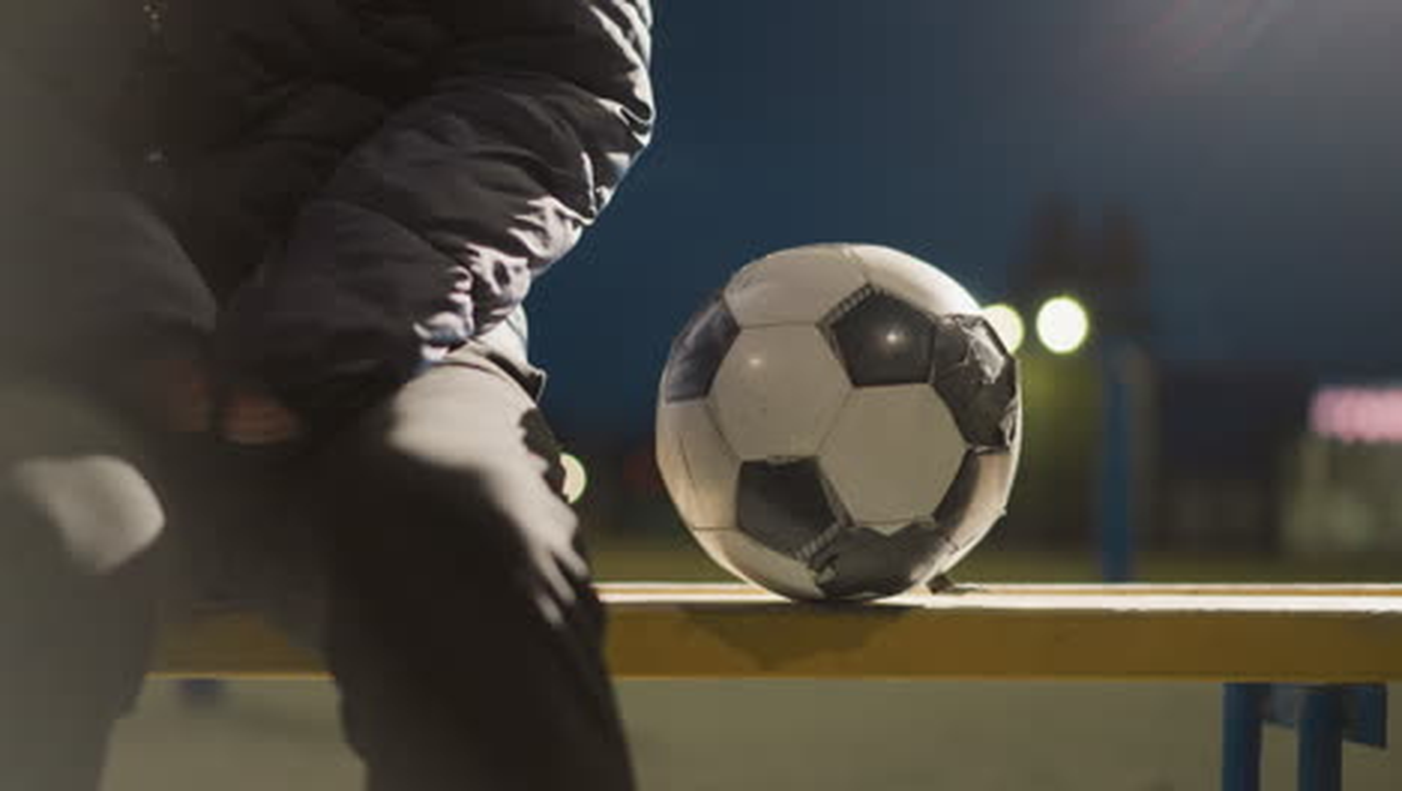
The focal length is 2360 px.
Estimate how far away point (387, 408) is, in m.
1.116
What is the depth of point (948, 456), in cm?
142.1
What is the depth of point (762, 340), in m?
1.450
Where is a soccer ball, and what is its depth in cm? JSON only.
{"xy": [840, 423], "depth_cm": 141.5}
